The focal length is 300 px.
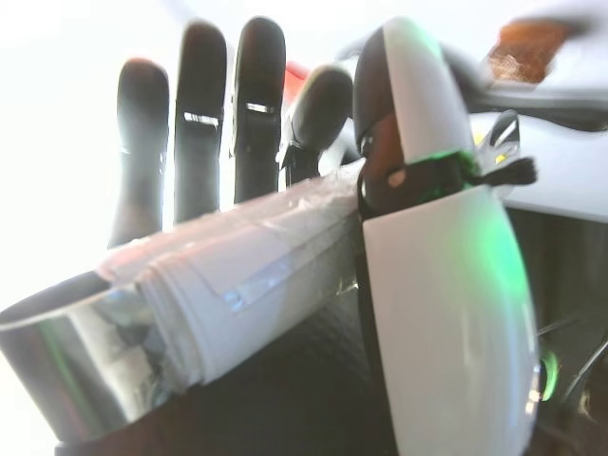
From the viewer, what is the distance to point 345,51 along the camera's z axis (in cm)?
26.9

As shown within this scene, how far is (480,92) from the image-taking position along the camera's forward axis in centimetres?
25.9

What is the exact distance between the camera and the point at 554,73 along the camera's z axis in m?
0.21

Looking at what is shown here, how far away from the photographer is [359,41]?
250 millimetres

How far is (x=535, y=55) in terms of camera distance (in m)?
0.20

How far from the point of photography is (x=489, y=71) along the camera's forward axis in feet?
0.76
